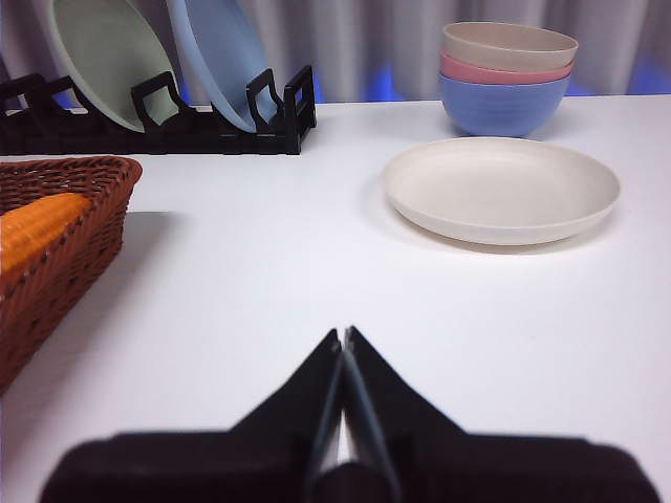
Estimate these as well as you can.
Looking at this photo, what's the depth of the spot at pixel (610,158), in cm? The depth is 51.5 cm.
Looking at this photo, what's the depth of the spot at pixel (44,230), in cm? The depth is 32.0 cm.
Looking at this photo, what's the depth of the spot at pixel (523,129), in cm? The depth is 54.2 cm.
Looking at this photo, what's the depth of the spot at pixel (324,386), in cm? The depth is 9.5 cm.
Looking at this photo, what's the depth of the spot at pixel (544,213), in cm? The depth is 40.9 cm.
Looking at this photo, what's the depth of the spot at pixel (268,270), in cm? The depth is 36.2 cm.
